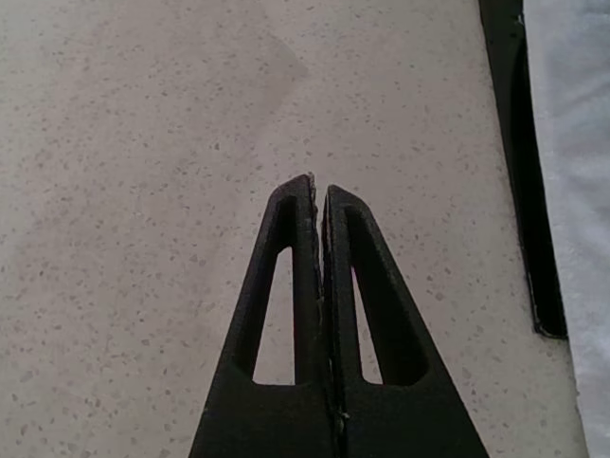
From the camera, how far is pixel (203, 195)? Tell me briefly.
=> In this image, the depth of pixel (203, 195) is roughly 13.2 in.
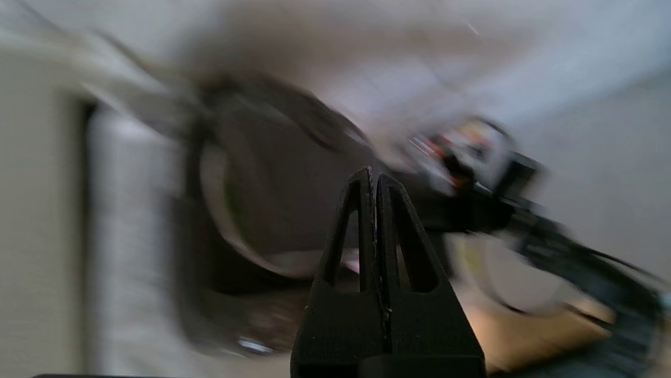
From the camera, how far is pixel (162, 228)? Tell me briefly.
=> In this image, the depth of pixel (162, 228) is roughly 20.7 in.
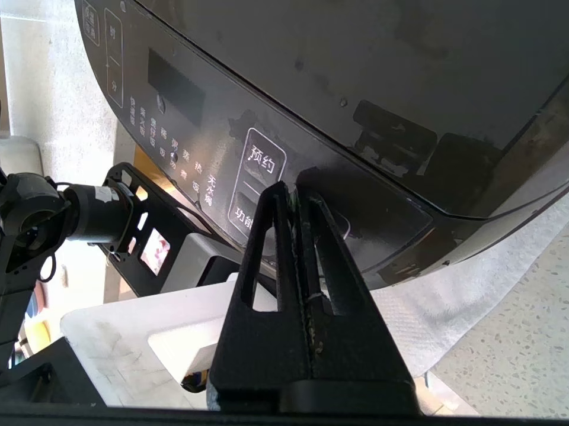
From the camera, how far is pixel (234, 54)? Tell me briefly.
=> In this image, the depth of pixel (234, 54) is roughly 5.1 in.
